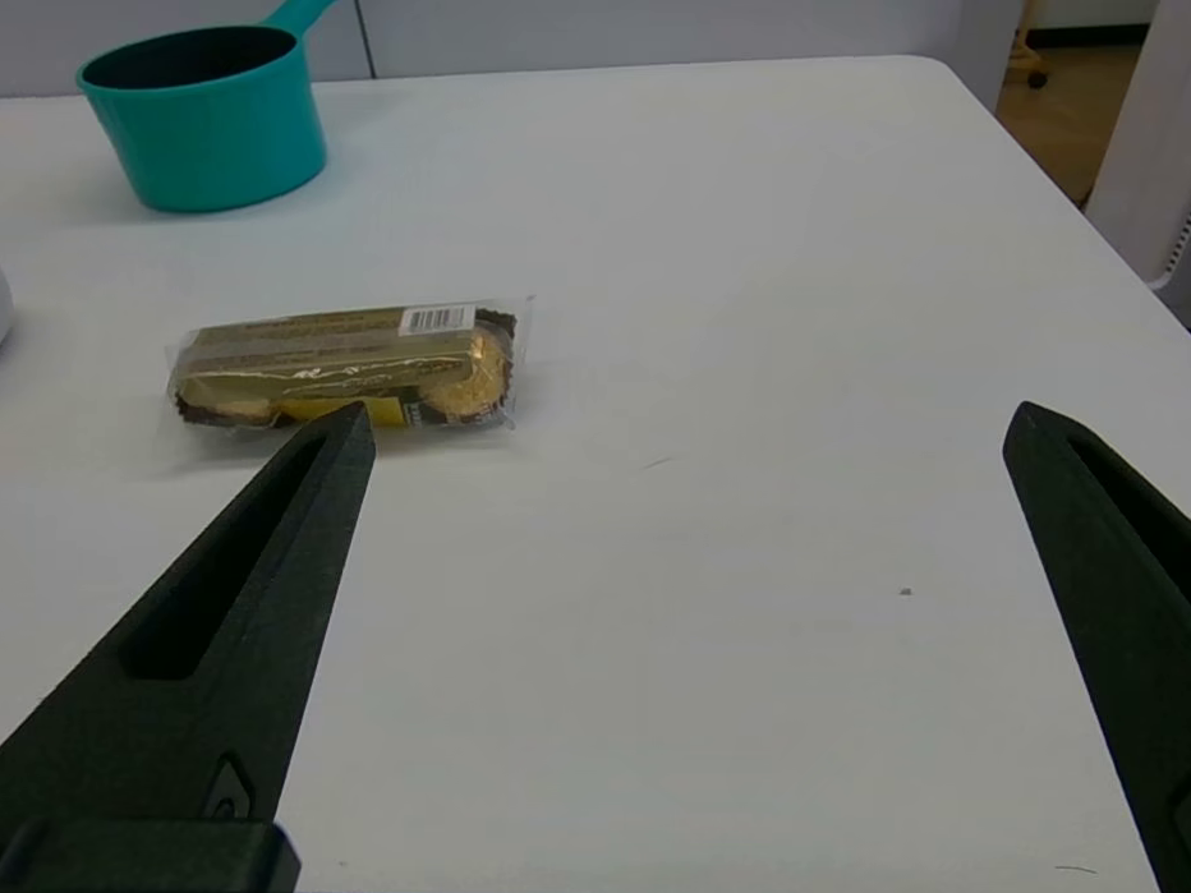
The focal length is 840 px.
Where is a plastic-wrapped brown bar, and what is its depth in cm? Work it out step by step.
Pixel: (348, 364)
Edge pixels: (171, 364), (519, 364)
Size in pixels = 519 - 171 = 348 px
Physical size ≈ 11.7 cm
Distance = focal length × physical size / size in pixels = 840 × 11.7 / 348 = 28.2 cm
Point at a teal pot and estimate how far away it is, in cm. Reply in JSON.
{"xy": [206, 115], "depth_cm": 40.6}
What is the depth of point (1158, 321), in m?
0.33
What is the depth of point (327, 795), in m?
0.20
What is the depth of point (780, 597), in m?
0.23
